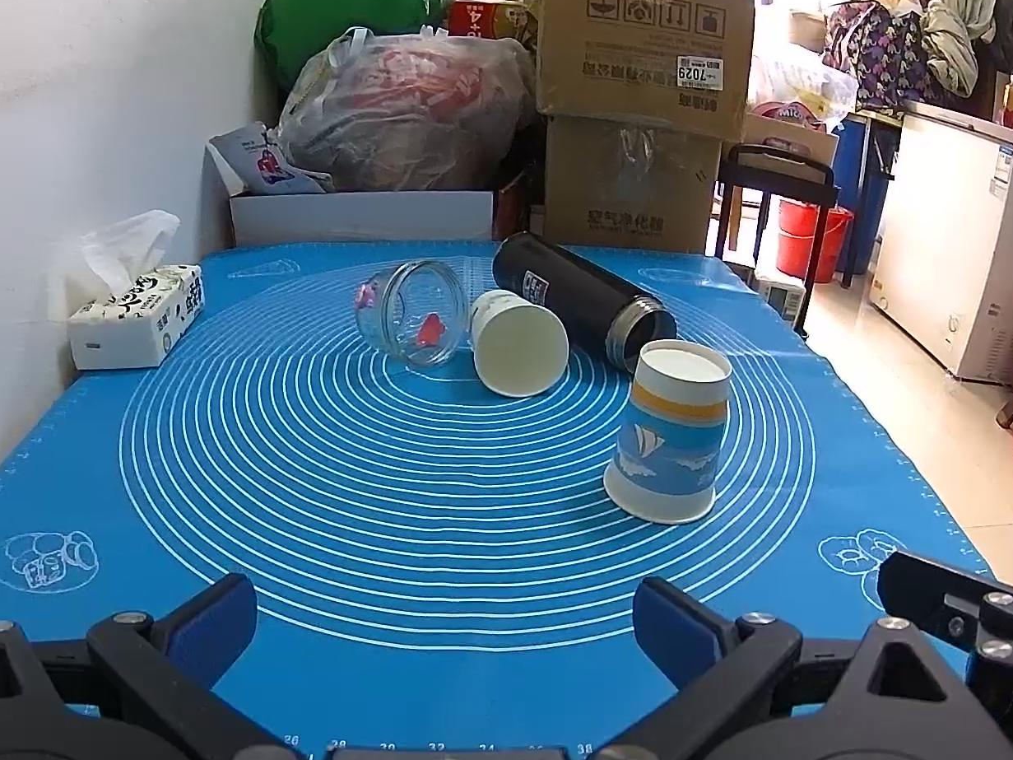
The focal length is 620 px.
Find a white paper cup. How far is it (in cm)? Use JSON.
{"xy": [521, 345], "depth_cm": 42.3}
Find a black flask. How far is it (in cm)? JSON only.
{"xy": [608, 315], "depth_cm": 44.5}
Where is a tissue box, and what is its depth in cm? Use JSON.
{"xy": [127, 330], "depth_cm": 46.0}
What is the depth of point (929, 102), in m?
1.51
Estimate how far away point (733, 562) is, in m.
0.30
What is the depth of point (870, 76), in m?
1.58
